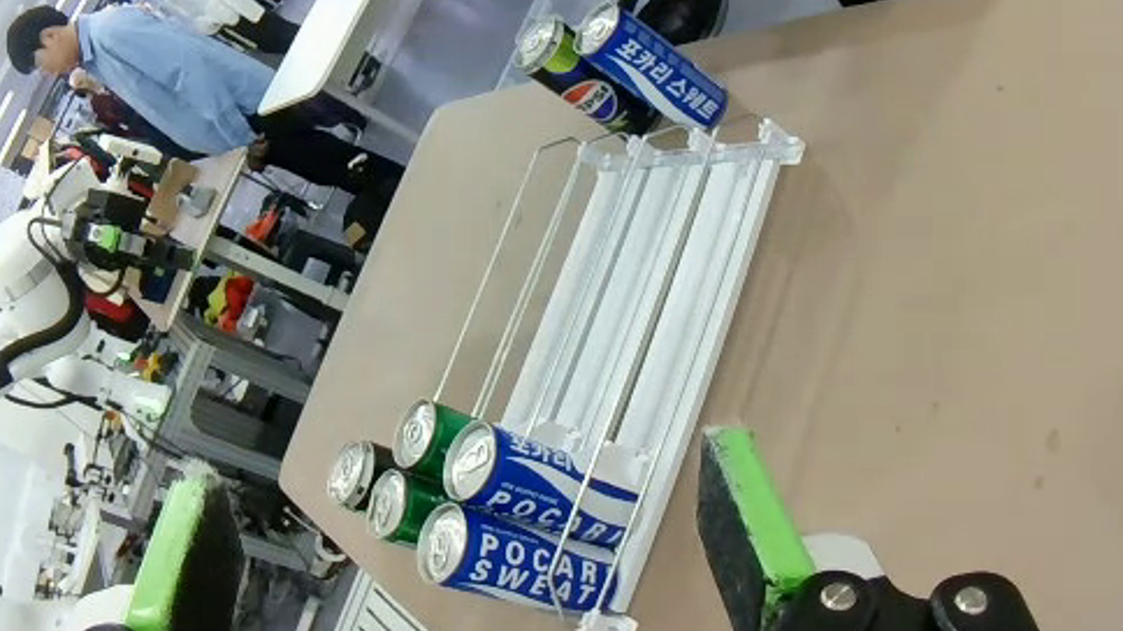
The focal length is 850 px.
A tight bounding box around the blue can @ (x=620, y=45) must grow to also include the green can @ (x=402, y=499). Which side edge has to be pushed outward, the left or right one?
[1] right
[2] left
[2]
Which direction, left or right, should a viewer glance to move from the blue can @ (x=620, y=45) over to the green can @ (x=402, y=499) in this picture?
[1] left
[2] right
[1]
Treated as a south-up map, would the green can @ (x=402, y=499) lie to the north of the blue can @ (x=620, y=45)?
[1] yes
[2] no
[1]
